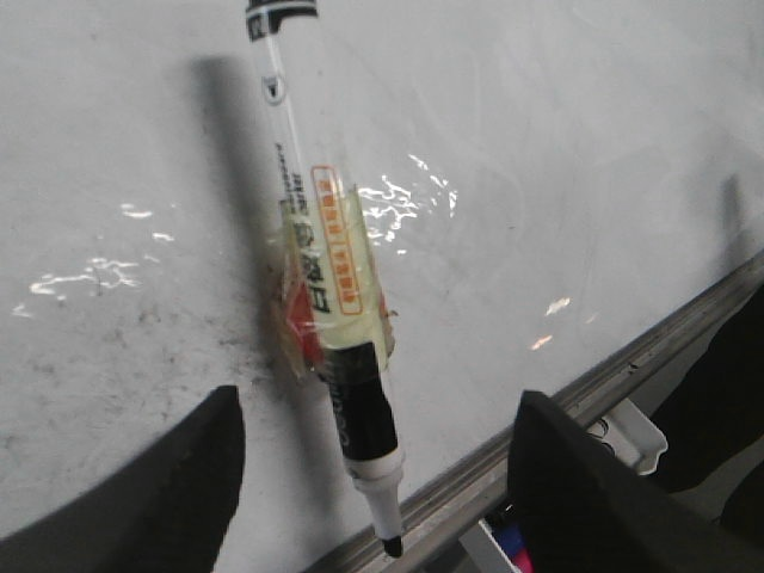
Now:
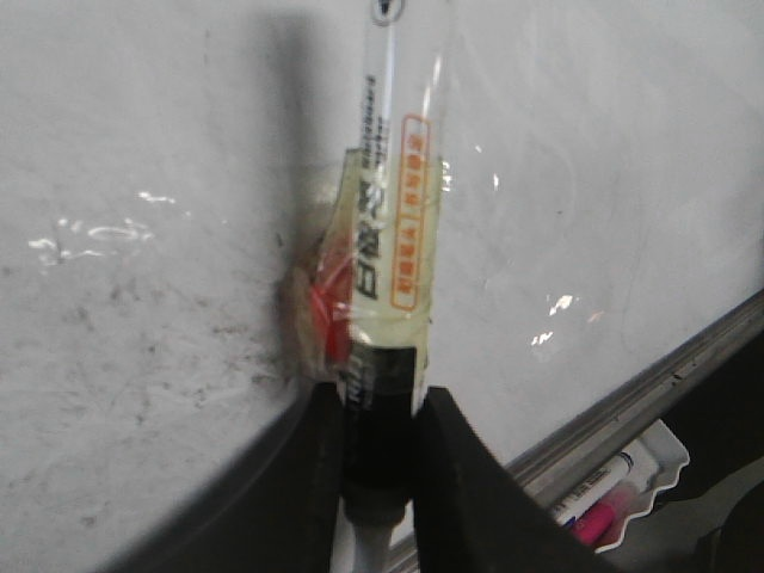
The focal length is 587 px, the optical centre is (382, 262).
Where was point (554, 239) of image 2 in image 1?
[508, 251]
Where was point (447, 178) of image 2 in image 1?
[408, 206]
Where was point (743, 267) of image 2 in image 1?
[695, 265]
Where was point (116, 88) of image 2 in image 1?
[136, 159]
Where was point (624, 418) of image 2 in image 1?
[584, 404]
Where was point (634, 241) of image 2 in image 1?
[584, 248]
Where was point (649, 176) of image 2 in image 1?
[595, 189]
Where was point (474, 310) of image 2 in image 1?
[439, 316]
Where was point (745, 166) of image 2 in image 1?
[690, 173]
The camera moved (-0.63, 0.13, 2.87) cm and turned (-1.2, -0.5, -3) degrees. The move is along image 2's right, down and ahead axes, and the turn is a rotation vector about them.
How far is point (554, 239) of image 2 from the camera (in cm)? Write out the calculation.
Same point in image 1: (508, 251)
Lens distortion: small
Without the rotation = (508, 251) rotated by (1.2, 0.5, 3) degrees = (514, 245)
Shift in x = 514 - 554 = -40 px
Pixels from centre = 514 - 382 = 132 px
Depth = (focal length * move right - pixels from centre * move ahead) / shift = (587 * (-0.63) - 132 * 2.87) / (-40) = (-369.81 - 378.84) / (-40) = -748.65 / (-40) = 18.7 cm
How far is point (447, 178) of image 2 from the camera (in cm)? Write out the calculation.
Same point in image 1: (408, 206)
Lens distortion: small
Without the rotation = (408, 206) rotated by (1.2, 0.5, 3) degrees = (416, 195)
Shift in x = 416 - 447 = -31 px
Pixels from centre = 416 - 382 = 34 px
Depth = (focal length * move right - pixels from centre * move ahead) / shift = (587 * (-0.63) - 34 * 2.87) / (-31) = (-369.81 - 97.58) / (-31) = -467.39 / (-31) = 15.1 cm
